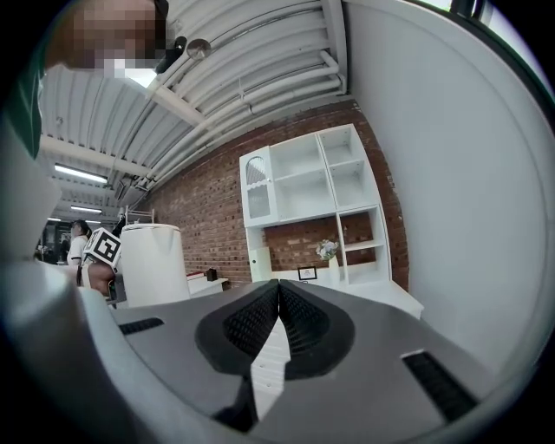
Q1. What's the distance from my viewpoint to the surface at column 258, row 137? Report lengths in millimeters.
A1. Approx. 1556 mm.

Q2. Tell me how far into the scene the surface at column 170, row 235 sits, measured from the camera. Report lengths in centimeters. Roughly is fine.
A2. Approx. 20 cm.

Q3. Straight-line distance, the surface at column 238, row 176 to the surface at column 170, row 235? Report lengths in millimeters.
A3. Approx. 1527 mm.

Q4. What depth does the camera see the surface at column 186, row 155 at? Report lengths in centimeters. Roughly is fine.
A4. Approx. 183 cm.

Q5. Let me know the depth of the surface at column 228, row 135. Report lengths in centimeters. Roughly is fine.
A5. Approx. 159 cm.

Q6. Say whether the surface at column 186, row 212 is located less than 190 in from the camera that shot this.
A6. Yes.

